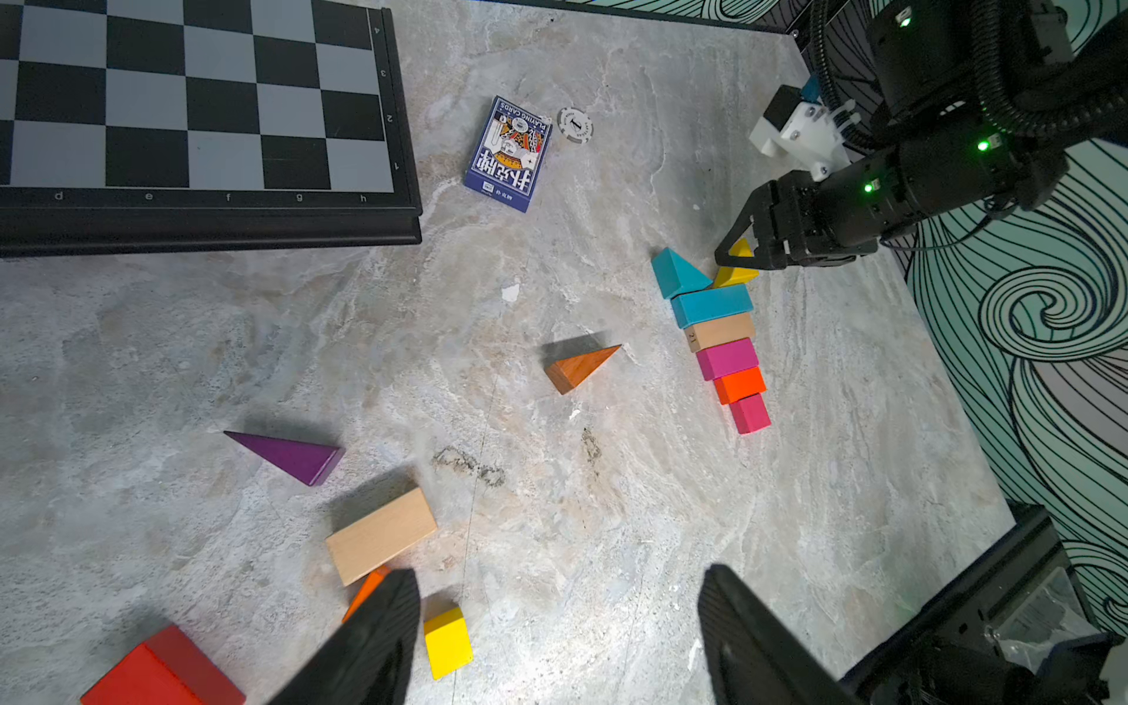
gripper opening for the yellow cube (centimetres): 2.5
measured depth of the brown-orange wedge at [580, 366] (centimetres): 31.3
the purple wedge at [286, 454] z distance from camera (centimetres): 23.7
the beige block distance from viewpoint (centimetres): 24.1
